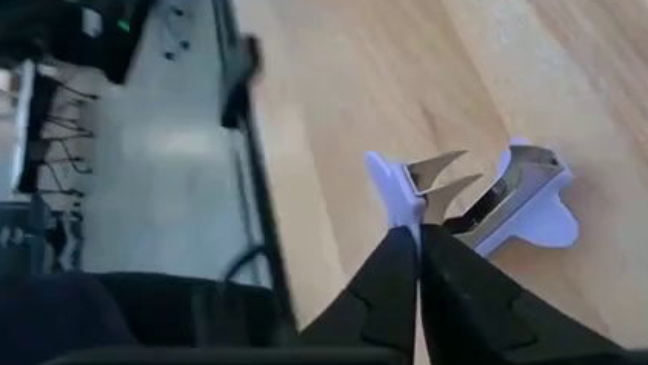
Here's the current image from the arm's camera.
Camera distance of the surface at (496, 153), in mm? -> Estimated at 143 millimeters.
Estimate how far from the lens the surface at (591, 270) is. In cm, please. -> About 11.5 centimeters from the camera.
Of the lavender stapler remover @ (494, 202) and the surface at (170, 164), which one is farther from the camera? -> I think the surface at (170, 164).
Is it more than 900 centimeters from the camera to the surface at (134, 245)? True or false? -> False
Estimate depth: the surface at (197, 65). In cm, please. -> That's 311.9 centimeters.
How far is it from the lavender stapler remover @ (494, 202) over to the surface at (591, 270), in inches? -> Roughly 1.1 inches in a straight line.
